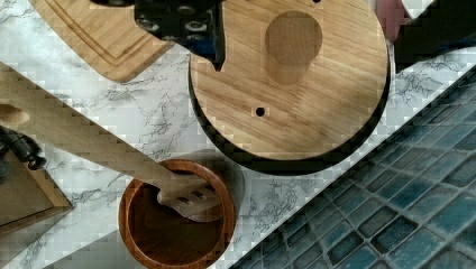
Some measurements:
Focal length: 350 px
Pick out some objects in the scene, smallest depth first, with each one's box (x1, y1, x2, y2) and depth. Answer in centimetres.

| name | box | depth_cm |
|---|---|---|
| wooden spatula | [0, 63, 220, 217] | 12.7 |
| brown wooden bowl | [119, 159, 236, 269] | 30.2 |
| wooden tray | [0, 151, 72, 268] | 37.2 |
| wooden cutting board | [30, 0, 173, 82] | 39.9 |

